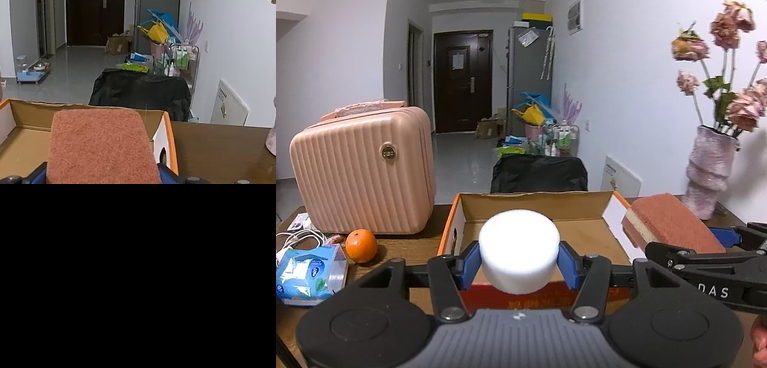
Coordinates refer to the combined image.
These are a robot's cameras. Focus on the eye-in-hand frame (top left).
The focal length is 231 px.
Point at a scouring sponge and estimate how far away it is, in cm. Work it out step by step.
Pixel: (104, 165)
Edges: (46, 171), (156, 165)
Size in the image = √((156 − 46)² + (171 − 165)²) = 110 px
Physical size ≈ 6.3 cm
Depth = focal length × physical size ÷ size in the image = 231 × 6.3 ÷ 110 = 13.2 cm
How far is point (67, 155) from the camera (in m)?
0.132
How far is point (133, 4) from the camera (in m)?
4.166
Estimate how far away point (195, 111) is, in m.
1.811
